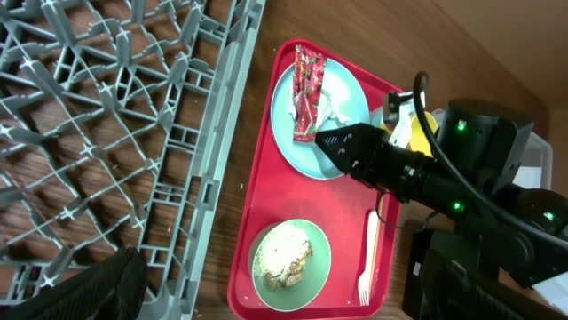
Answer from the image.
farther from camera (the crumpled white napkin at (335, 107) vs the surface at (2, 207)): crumpled white napkin at (335, 107)
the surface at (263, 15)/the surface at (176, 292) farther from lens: surface at (263, 15)
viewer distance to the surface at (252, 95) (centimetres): 40.5
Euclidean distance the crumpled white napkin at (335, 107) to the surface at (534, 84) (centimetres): 71.0
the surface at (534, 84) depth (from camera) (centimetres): 79.8
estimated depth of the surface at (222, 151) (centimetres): 27.9
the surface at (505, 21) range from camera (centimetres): 62.4
